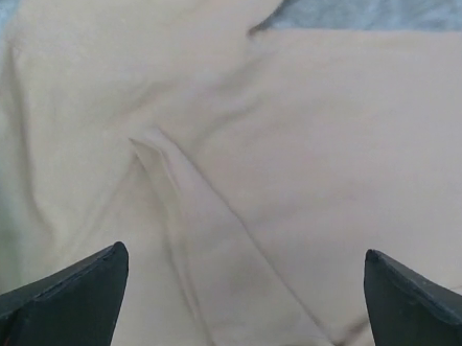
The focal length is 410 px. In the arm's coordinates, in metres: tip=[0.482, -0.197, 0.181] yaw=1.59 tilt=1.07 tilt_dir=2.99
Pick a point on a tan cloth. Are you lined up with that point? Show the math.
Tan cloth: pixel (247, 158)
Going straight down, the gripper lands at: (188, 265)
Error right in the image ≈ 0.042 m
Error up in the image ≈ 0.084 m
Image right, in the arm's axes = (cos(yaw), sin(yaw)) = (cos(1.59), sin(1.59)) = (-0.019, 1.000)
Image up, in the arm's axes = (-sin(yaw), cos(yaw)) = (-1.000, -0.019)
Move = error right × image right + error up × image up = 0.042 × (-0.019, 1.000) + 0.084 × (-1.000, -0.019) = (-0.085, 0.040) m
Target = tip + move = (0.482, -0.197) + (-0.085, 0.040) = (0.397, -0.157) m
Distance to move = √((-0.085)² + 0.040²) = 0.094 m
Lined up (within 0.02 m)? 0.094 ≥ 0.02, so no
